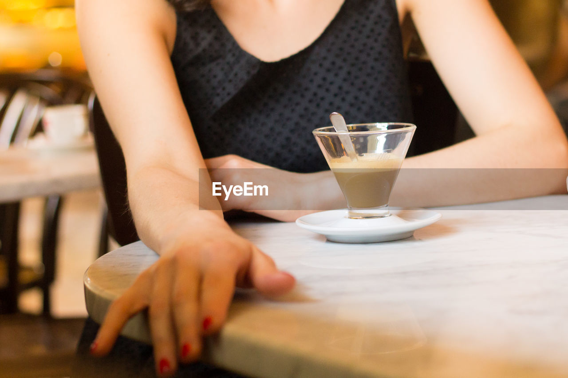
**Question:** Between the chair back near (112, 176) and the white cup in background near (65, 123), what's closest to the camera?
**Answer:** Should be the chair back.

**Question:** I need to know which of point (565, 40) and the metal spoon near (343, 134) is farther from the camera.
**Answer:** Looks like point (565, 40).

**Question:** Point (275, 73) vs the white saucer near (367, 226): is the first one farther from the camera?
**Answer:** yep

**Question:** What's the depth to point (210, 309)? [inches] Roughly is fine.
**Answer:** I'd estimate 19 inches.

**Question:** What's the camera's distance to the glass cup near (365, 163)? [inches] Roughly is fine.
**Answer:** Maybe 27 inches.

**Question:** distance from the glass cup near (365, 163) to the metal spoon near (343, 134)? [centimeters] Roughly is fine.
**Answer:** They're about 4 centimeters apart.

